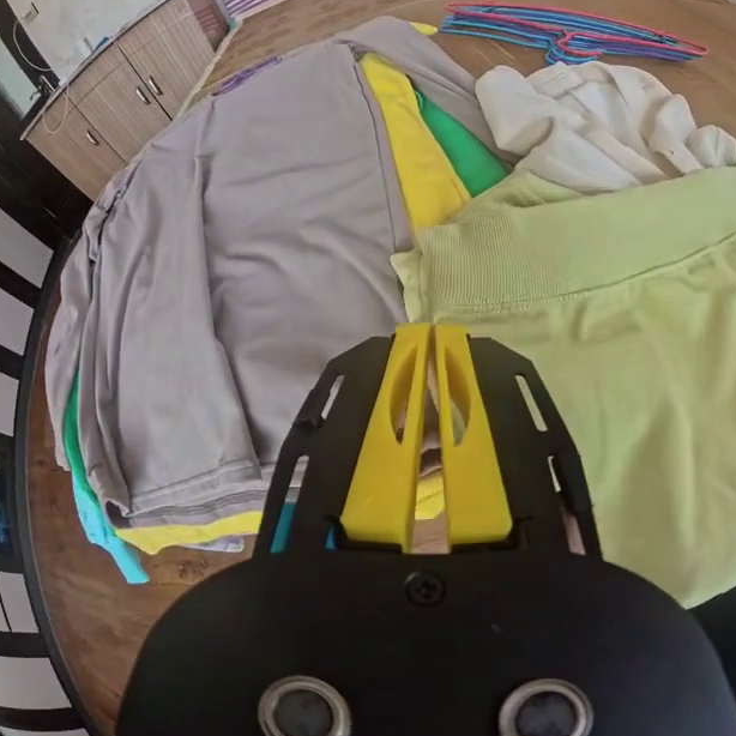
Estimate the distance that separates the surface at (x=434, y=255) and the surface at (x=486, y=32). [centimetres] 67.5cm
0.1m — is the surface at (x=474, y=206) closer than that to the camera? nope
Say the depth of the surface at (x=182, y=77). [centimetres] 122.6cm
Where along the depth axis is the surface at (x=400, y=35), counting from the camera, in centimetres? 32.0cm
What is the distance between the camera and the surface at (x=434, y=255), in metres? 0.236m
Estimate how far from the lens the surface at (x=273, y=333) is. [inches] 12.0in
